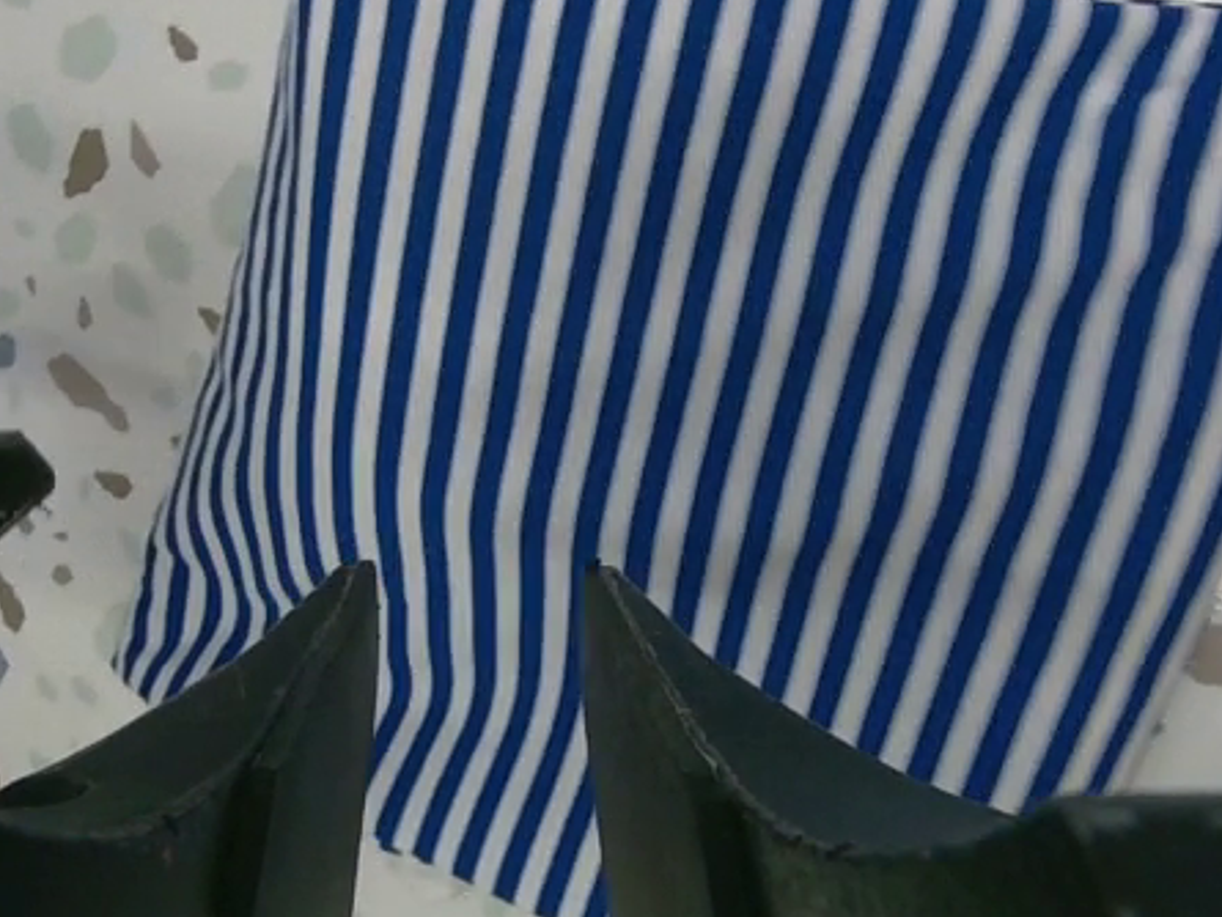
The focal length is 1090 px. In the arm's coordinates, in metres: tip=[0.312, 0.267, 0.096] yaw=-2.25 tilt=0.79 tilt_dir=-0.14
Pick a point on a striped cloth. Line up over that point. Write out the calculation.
Striped cloth: pixel (858, 300)
Going straight down, the gripper lands at: (640, 487)
Offset right in the picture ≈ 0.037 m
Offset up in the picture ≈ 0.037 m
Picture right, in the arm's axes = (cos(yaw), sin(yaw)) = (cos(-2.25), sin(-2.25)) = (-0.628, -0.778)
Picture up, in the arm's axes = (-sin(yaw), cos(yaw)) = (0.778, -0.628)
Move = offset right × picture right + offset up × picture up = 0.037 × (-0.628, -0.778) + 0.037 × (0.778, -0.628) = (0.006, -0.052) m
New position = tip + move = (0.312, 0.267) + (0.006, -0.052) = (0.318, 0.215) m
Distance to move = √(0.006² + (-0.052)²) = 0.052 m
Lined up before the move (within 0.02 m)? 0.052 ≥ 0.02, so no
